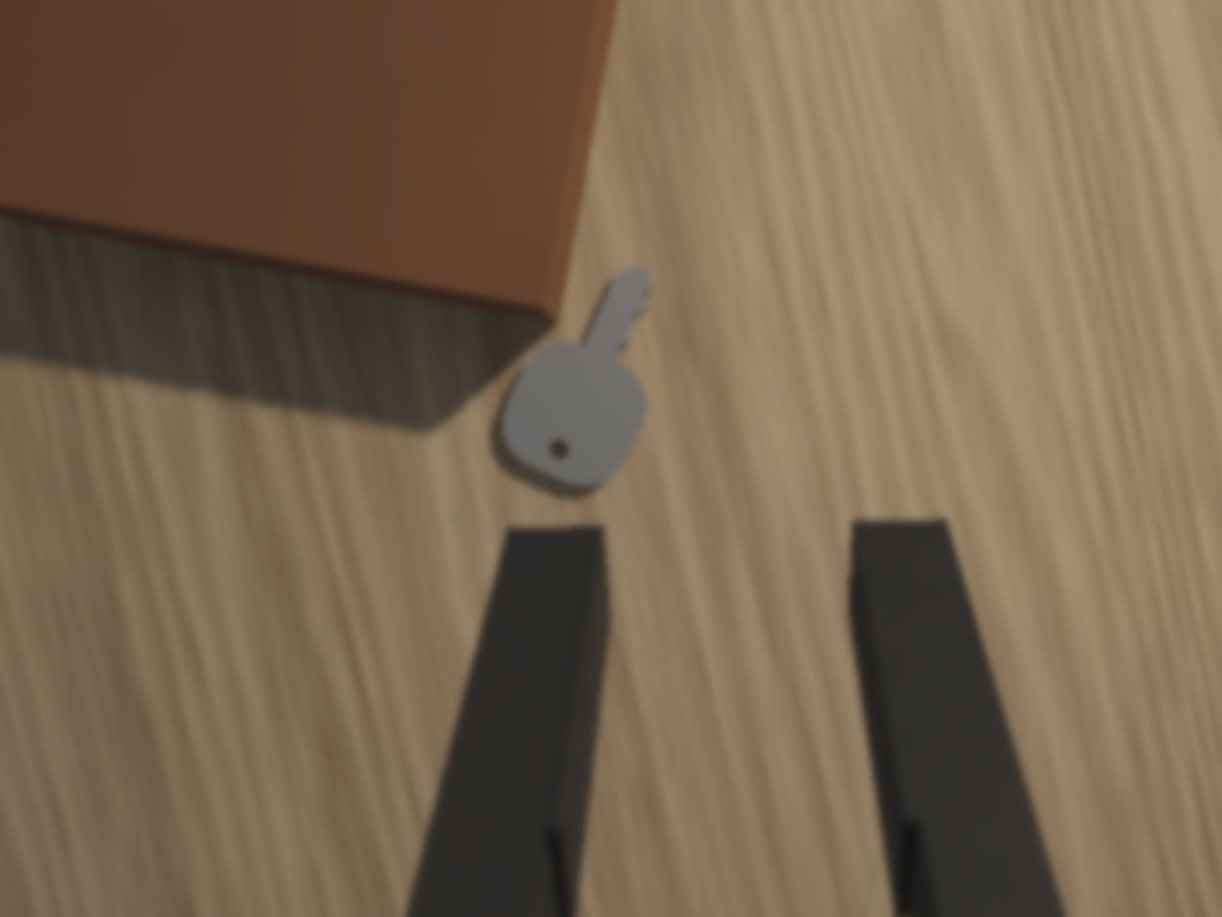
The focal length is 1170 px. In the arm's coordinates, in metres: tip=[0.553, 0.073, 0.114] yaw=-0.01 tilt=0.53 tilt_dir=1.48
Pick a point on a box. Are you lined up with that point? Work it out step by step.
Box: pixel (293, 36)
Spot straight below the gripper: (700, 502)
Offset right in the picture ~ -0.068 m
Offset up in the picture ~ 0.083 m
Picture right, in the arm's axes = (cos(yaw), sin(yaw)) = (cos(-0.01), sin(-0.01)) = (1.000, -0.010)
Picture up, in the arm's axes = (-sin(yaw), cos(yaw)) = (0.010, 1.000)
Move = offset right * picture right + offset up * picture up = -0.068 * (1.000, -0.010) + 0.083 * (0.010, 1.000) = (-0.067, 0.084) m
New position = tip + move = (0.553, 0.073) + (-0.067, 0.084) = (0.486, 0.157) m
Length of the move = sqrt((-0.067)**2 + 0.084**2) = 0.107 m
Lined up (within 0.02 m)? 0.107 >= 0.02, so no
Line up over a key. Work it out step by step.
Key: pixel (584, 394)
Spot straight below the gripper: (700, 502)
Offset right in the picture ~ -0.021 m
Offset up in the picture ~ 0.022 m
Picture right, in the arm's axes = (cos(yaw), sin(yaw)) = (cos(-0.01), sin(-0.01)) = (1.000, -0.010)
Picture up, in the arm's axes = (-sin(yaw), cos(yaw)) = (0.010, 1.000)
Move = offset right * picture right + offset up * picture up = -0.021 * (1.000, -0.010) + 0.022 * (0.010, 1.000) = (-0.021, 0.022) m
New position = tip + move = (0.553, 0.073) + (-0.021, 0.022) = (0.532, 0.095) m
Length of the move = sqrt((-0.021)**2 + 0.022**2) = 0.030 m
Lined up to begin with (within 0.02 m)? 0.030 >= 0.02, so no
